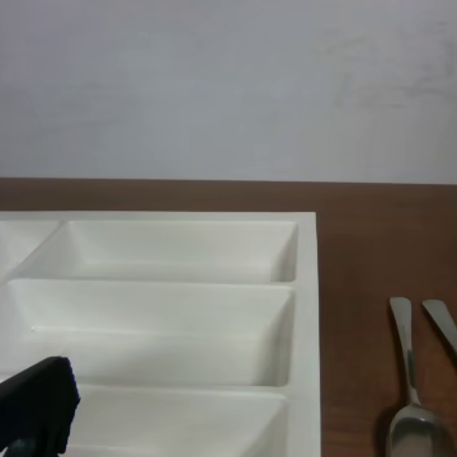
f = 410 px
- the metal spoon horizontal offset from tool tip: Right 95 millimetres.
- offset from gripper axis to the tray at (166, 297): Left 82 millimetres, down 120 millimetres.
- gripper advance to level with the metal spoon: 109 millimetres.
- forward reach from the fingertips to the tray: 208 millimetres.
